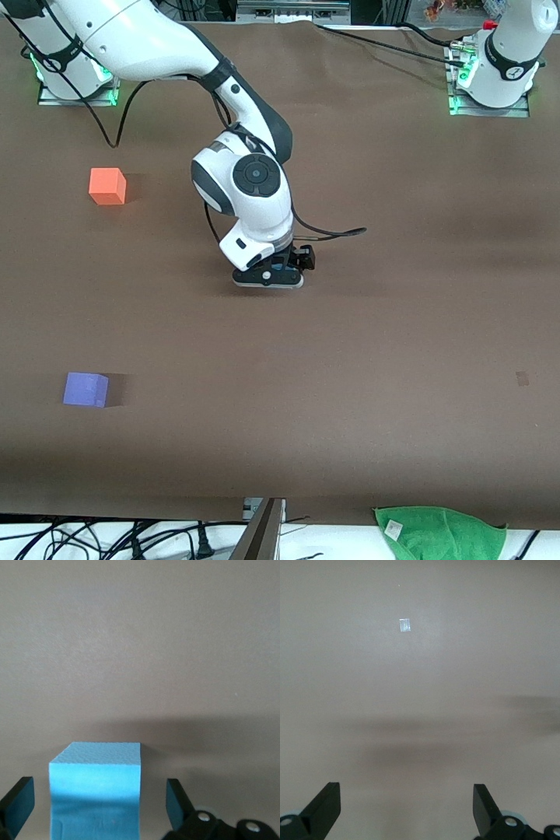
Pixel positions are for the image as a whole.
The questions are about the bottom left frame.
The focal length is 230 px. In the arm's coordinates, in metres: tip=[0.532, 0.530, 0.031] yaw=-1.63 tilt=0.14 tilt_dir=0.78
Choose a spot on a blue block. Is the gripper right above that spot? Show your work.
Blue block: pixel (95, 764)
Where the gripper would land: (101, 782)
Gap right in the picture ≈ 0.000 m
Gap up in the picture ≈ 0.021 m
Picture right, in the arm's axes = (cos(yaw), sin(yaw)) = (cos(-1.63), sin(-1.63)) = (-0.059, -0.998)
Picture up, in the arm's axes = (-sin(yaw), cos(yaw)) = (0.998, -0.059)
Move = gap right · picture right + gap up · picture up = 0.000 · (-0.059, -0.998) + 0.021 · (0.998, -0.059) = (0.021, -0.001) m
New position = tip + move = (0.532, 0.530) + (0.021, -0.001) = (0.553, 0.529) m
Distance to move = √(0.021² + (-0.001)²) = 0.021 m
Lined up (within 0.02 m)? 0.021 ≥ 0.02, so no
